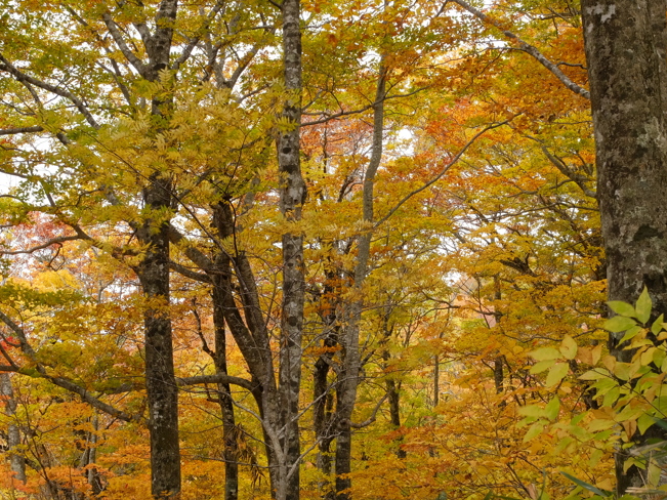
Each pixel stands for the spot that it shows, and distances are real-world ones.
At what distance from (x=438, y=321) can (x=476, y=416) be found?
4.85m

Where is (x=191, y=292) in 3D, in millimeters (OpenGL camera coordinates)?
(-2326, -701, -9635)

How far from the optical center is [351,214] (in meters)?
8.09

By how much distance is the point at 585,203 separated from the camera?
9.50 m

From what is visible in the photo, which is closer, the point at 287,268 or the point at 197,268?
the point at 287,268

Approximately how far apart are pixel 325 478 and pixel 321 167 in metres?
5.90

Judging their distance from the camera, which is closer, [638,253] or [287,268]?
[638,253]

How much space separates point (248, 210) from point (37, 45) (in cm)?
413

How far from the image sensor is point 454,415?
8794 millimetres

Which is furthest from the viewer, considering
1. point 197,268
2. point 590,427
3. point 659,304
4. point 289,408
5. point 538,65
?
point 197,268

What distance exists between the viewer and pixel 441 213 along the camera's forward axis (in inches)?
483

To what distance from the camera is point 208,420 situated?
11.1 m

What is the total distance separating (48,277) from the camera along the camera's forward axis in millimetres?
15027

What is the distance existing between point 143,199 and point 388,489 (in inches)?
249

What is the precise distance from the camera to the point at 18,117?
9.03 m

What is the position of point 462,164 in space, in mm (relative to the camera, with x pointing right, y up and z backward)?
(2300, 1513, -10858)

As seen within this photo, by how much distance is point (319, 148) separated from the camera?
484 inches

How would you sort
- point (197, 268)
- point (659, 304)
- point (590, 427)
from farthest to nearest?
point (197, 268) > point (659, 304) > point (590, 427)

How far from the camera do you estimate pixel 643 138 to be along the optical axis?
255cm

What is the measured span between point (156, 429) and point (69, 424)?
127 inches

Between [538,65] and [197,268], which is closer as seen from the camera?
[538,65]

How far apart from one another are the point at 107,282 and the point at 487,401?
10.1 meters

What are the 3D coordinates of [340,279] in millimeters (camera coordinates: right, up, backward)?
(91, -397, -7931)
